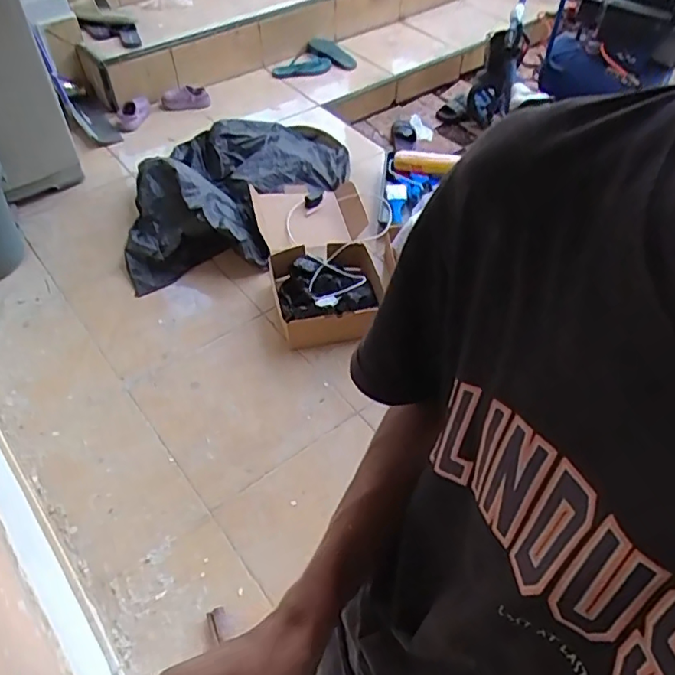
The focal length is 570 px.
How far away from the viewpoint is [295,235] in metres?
1.71

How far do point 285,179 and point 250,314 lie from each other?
52.6cm

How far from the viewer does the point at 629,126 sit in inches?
8.81

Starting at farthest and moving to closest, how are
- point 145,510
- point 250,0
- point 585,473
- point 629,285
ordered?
point 250,0, point 145,510, point 585,473, point 629,285

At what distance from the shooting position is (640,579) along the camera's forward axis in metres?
0.20

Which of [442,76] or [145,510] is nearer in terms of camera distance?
[145,510]

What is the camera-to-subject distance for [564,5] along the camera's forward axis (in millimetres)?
2360

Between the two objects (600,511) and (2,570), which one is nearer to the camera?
(600,511)

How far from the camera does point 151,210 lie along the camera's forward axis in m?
1.73

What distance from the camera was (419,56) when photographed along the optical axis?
2.66 metres

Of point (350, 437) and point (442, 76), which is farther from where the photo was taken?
point (442, 76)

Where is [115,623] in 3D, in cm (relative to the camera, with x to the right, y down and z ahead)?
(-41.1, 52.9, 105.6)

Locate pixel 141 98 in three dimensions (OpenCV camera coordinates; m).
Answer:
(-0.758, -0.927, 2.213)

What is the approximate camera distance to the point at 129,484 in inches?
48.43

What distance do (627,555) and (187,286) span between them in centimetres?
150.4

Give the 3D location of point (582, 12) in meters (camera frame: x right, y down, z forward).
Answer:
(0.994, -1.321, 2.321)

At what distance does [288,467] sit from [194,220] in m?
0.73

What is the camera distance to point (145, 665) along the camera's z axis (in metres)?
1.00

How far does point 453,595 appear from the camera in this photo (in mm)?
331

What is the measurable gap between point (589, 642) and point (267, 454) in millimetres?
1094

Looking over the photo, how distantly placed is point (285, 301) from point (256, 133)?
718mm

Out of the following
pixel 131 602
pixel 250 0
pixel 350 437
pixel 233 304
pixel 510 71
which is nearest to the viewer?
pixel 131 602

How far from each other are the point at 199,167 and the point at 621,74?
1.74 m
